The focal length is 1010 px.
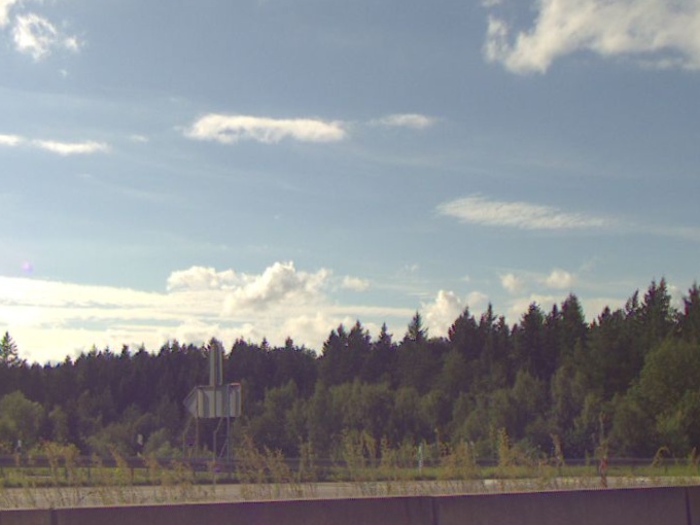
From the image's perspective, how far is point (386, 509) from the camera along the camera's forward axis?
27.5 ft

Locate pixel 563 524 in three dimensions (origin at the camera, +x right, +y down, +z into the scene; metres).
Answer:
(1.94, 2.34, 9.71)

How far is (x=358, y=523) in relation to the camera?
26.6 ft

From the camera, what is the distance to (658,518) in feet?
34.8

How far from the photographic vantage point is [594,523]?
9.99m

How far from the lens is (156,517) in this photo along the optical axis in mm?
6913

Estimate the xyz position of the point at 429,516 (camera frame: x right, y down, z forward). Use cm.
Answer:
(66, 204, 862)

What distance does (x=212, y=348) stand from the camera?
31.7 metres

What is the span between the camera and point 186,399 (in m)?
32.8

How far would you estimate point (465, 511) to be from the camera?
8896 millimetres

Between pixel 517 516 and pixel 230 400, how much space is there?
22293 mm

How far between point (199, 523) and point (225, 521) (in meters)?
0.25

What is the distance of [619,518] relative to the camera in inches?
401

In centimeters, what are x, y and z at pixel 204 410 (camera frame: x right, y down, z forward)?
(-467, 451, 3206)
